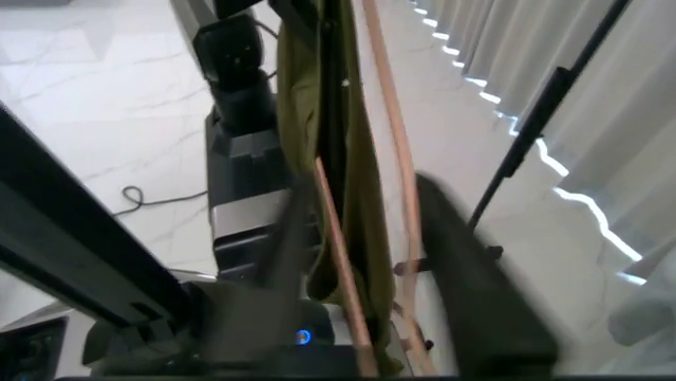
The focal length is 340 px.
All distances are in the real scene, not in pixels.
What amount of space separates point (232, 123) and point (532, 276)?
116.7 cm

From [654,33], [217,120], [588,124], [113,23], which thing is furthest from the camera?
[113,23]

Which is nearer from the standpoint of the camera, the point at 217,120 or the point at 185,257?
the point at 217,120

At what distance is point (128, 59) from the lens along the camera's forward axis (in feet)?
6.18

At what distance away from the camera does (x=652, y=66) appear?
110.8cm

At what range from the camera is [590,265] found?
123.1 cm

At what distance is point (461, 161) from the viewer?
5.057ft

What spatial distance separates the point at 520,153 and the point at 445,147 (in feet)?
2.63

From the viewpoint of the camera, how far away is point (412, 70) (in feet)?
6.59

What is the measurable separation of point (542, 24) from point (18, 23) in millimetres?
3035

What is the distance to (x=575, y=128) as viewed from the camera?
4.712 ft

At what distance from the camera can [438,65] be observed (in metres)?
2.06

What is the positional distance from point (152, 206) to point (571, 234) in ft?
5.28

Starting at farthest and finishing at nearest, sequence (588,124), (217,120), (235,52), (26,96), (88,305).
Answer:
(26,96) → (588,124) → (217,120) → (235,52) → (88,305)

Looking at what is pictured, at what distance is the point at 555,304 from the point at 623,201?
51.7 cm

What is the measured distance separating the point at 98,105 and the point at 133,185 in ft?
2.02

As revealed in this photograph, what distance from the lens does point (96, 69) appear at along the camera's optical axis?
1826 mm

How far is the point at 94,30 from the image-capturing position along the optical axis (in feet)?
6.91

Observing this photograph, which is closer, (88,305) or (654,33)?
(88,305)

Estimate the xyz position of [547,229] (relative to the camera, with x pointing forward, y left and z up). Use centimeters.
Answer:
(132.5, -83.1, -16.2)

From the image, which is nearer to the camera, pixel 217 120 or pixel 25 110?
pixel 217 120

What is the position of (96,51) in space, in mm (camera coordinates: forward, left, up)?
(1943, 1387, 787)

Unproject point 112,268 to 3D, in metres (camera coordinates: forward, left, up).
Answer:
(0.176, 0.117, -0.042)
